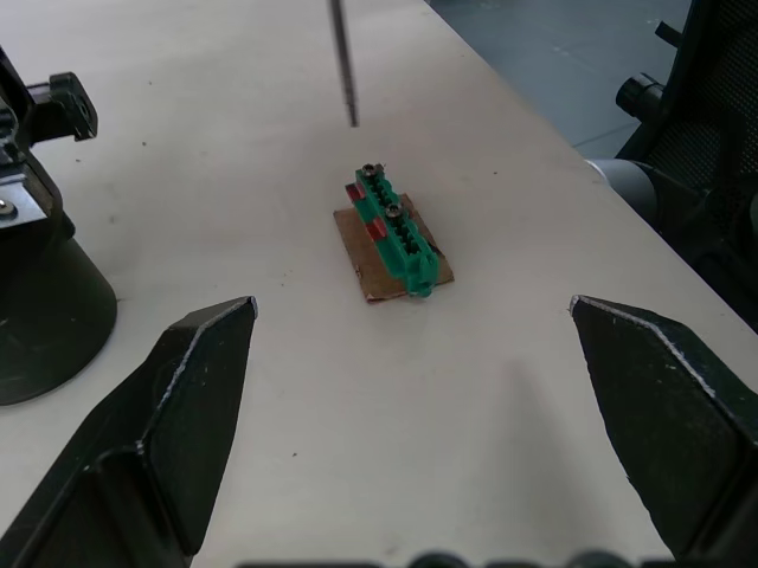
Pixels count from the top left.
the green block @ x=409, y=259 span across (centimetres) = 1.3
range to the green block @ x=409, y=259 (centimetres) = 12.9
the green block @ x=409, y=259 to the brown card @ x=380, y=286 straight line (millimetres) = 15
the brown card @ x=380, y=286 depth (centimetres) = 13.9
